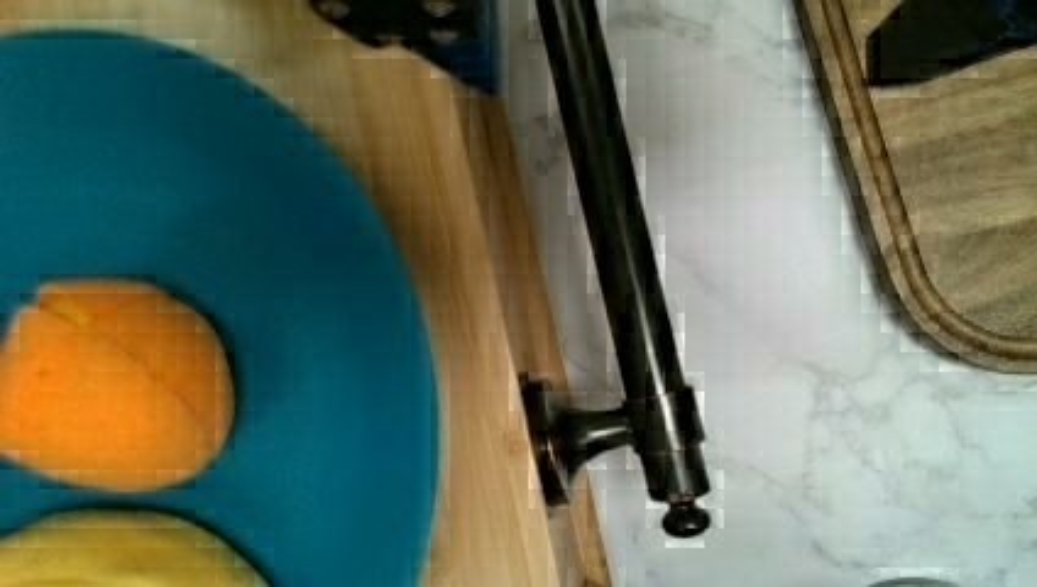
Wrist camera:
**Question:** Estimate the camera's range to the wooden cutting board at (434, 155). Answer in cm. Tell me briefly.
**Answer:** 23.0 centimeters from the camera.

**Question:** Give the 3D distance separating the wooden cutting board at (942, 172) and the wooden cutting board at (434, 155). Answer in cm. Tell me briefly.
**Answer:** Estimated: 21.9 centimeters.

